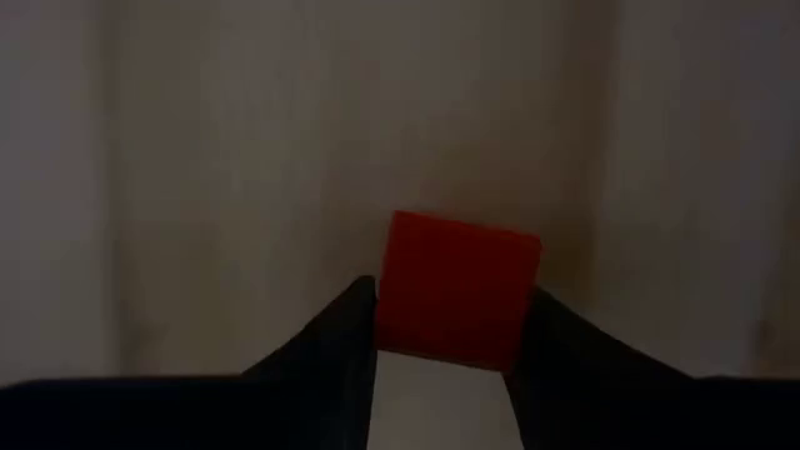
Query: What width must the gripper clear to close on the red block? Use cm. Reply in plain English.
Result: 3.1 cm, roughly.
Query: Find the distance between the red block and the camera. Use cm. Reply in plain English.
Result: It's about 8.3 cm away.
